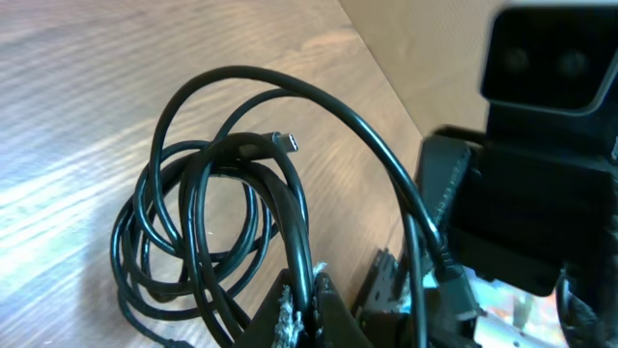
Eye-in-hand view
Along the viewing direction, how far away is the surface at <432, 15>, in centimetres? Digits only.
67.0
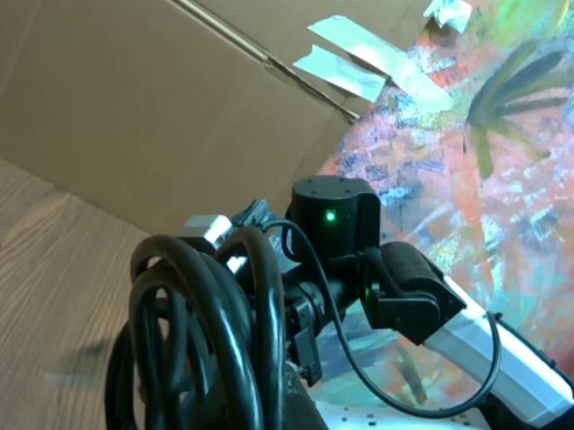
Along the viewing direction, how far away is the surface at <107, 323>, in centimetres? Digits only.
64.9
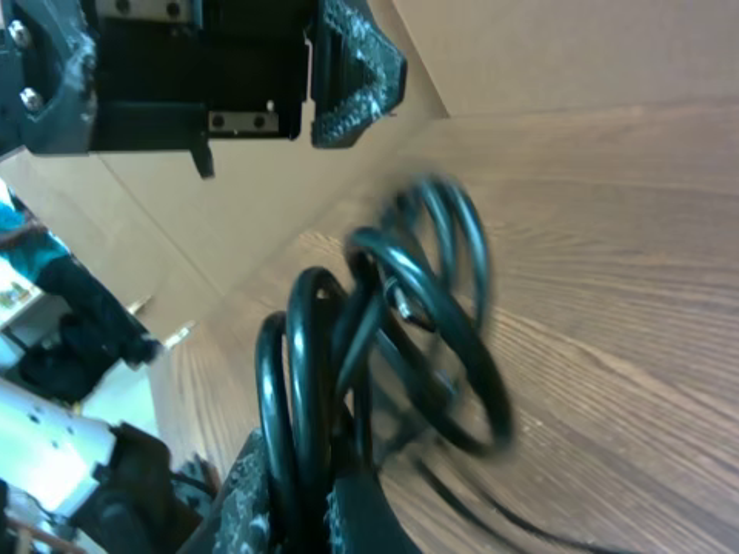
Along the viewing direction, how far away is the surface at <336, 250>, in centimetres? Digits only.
86.7
